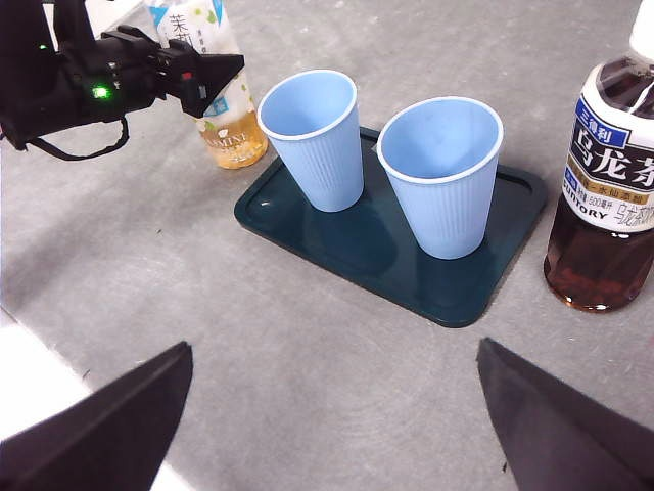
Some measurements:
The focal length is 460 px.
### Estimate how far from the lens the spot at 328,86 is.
Maybe 0.393 m.

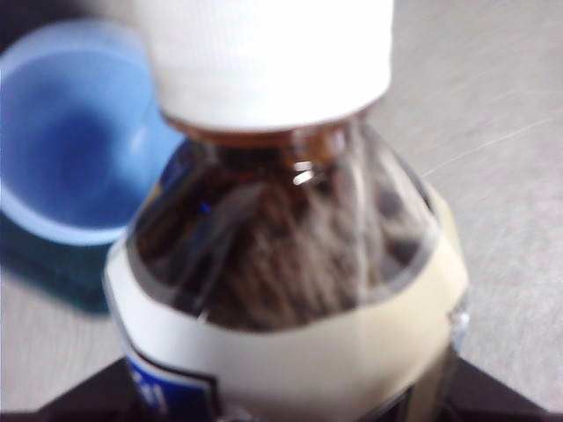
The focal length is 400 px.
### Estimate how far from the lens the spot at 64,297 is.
Maybe 0.242 m.

